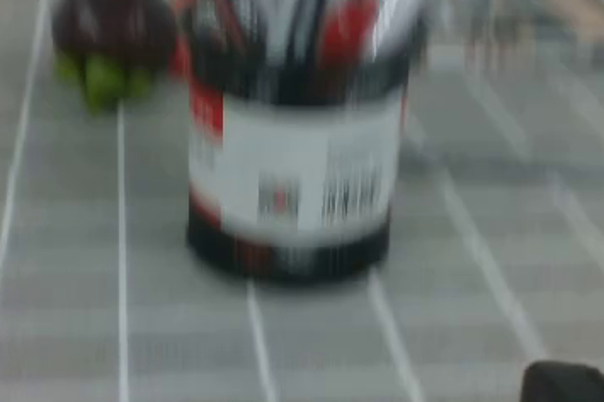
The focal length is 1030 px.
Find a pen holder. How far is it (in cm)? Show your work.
Pixel: (293, 147)
Edges: (189, 157), (396, 169)
Size in the image = √((396 - 189)² + (169 - 157)²) = 207 px
Real size ≈ 7.7 cm
Distance from the camera = focal length · real size / size in the image = 1030 · 7.7 / 207 = 38.3 cm
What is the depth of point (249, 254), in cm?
38.7
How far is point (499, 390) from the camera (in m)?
0.347
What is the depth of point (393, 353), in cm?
36.3
